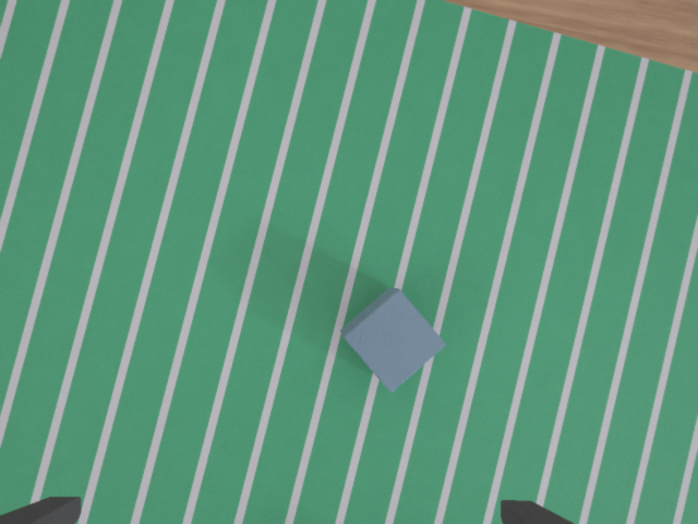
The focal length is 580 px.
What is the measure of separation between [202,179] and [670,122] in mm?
192

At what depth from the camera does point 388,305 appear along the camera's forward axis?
20.4 cm

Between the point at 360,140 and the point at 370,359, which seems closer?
the point at 370,359

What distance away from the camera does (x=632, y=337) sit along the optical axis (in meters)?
0.236

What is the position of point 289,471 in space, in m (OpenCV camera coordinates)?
(-0.023, 0.081, 0.227)

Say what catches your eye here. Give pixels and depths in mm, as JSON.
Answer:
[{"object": "cube", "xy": [393, 337], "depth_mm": 204}]

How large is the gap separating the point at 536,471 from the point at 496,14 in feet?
0.606

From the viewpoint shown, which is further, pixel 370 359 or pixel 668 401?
pixel 668 401

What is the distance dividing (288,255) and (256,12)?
9.7cm

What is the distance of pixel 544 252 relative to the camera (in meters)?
0.235

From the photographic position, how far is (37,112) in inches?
8.80

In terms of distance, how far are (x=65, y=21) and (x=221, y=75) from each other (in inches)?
2.48

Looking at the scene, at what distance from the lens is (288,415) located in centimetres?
22.7

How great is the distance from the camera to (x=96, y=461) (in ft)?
0.729

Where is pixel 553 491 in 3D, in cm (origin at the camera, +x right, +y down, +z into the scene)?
(8.2, 9.2, 23.3)

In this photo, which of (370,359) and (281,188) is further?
(281,188)

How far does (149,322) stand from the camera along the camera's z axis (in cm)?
22.5

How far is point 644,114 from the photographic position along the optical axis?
239 mm
